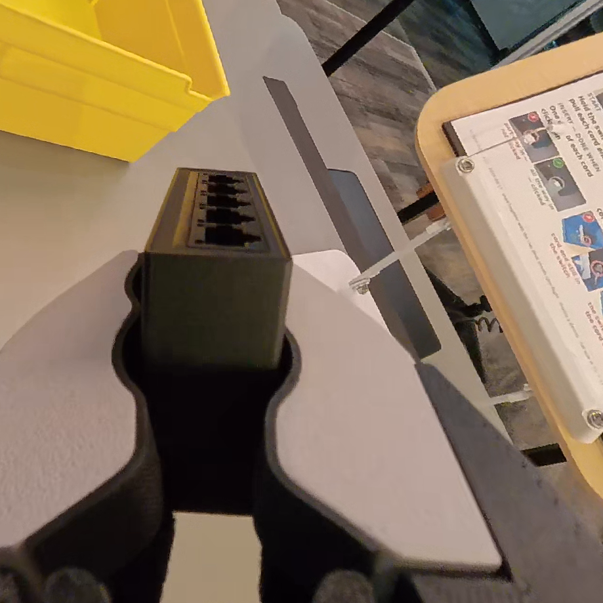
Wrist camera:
Prompt: Identify whichever of pixel (294, 218) and pixel (516, 472) lies farther from the camera.
Response: pixel (294, 218)

Prompt: Let me check the distance from pixel (366, 439) to pixel (58, 91). In m, please. Just the number.
Response: 0.313

Prompt: Now find how far pixel (135, 5) is from pixel (552, 595). In m, please. Just the number.
Response: 0.472

Prompt: Less than 0.2 m between the lens and pixel (69, 384)?
Response: yes

Prompt: i need the depth for pixel (366, 439)
In m, please. Just the number.
Response: 0.080

